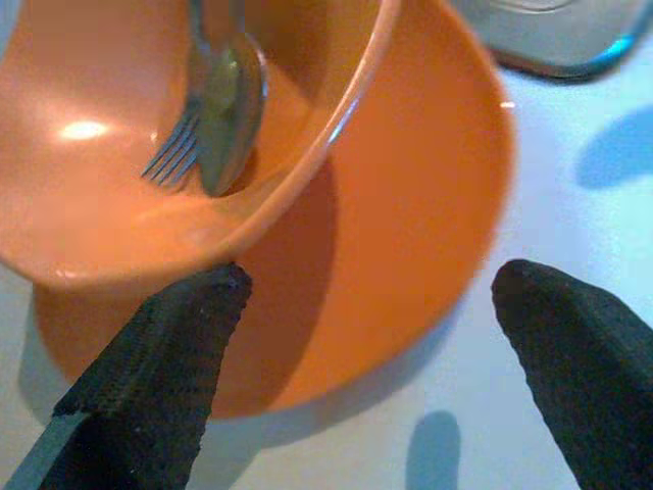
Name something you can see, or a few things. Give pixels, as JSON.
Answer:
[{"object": "plate", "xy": [418, 203]}]

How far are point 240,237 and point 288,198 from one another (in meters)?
0.01

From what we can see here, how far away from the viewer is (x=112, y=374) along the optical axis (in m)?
0.06

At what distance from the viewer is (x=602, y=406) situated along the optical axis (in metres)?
0.07

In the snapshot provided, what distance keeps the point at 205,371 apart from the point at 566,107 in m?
0.15

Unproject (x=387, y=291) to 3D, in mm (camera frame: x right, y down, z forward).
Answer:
(20, 16, 146)

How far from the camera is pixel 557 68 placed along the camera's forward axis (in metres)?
0.15

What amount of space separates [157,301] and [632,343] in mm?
80

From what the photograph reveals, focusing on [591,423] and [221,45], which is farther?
[221,45]

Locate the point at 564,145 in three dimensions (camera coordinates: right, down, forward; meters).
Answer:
(0.084, -0.036, 0.147)

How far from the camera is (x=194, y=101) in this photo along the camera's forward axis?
172 millimetres

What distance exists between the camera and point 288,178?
0.10m

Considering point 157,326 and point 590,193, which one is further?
point 590,193

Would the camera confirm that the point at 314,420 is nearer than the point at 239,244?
No

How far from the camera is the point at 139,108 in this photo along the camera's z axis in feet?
0.61

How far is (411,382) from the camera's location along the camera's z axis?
150 millimetres

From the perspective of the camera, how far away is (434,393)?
147 mm
